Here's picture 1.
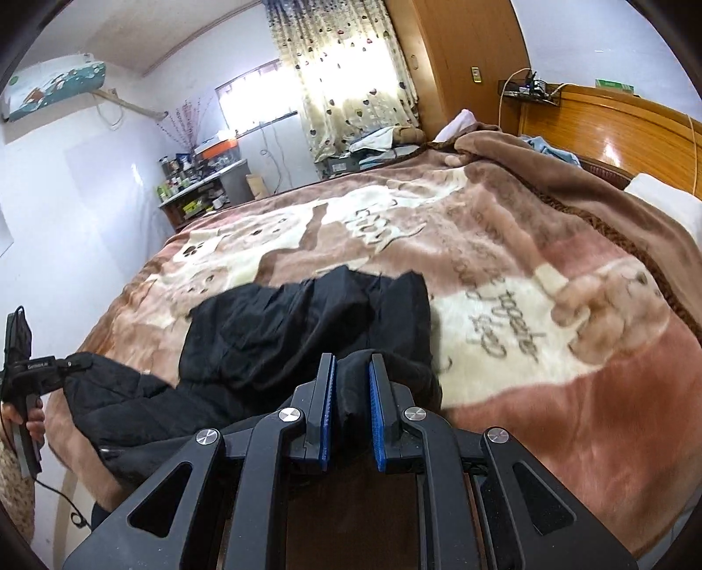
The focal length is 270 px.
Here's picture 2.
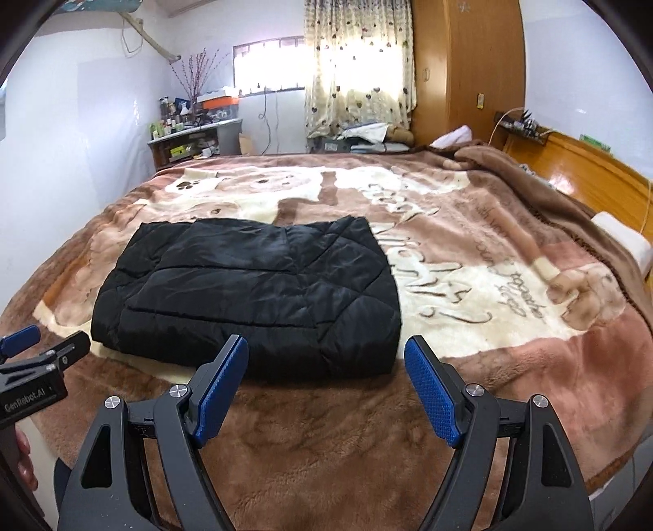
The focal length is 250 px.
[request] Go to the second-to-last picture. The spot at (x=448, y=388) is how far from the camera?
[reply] 342 mm
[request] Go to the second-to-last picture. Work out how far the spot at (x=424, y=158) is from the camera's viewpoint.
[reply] 1142 mm
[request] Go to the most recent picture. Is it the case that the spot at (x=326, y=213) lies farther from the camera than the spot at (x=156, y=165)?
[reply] nope
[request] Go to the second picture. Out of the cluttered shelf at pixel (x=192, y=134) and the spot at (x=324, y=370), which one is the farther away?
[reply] the cluttered shelf at pixel (x=192, y=134)
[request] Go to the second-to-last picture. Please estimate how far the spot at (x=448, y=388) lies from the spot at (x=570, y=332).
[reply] 221 mm
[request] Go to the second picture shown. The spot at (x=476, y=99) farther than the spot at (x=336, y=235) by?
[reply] 581 mm
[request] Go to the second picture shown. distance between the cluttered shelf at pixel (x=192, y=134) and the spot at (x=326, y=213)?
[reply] 1817 mm
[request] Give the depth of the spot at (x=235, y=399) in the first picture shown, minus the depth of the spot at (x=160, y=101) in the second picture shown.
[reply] -1146 mm
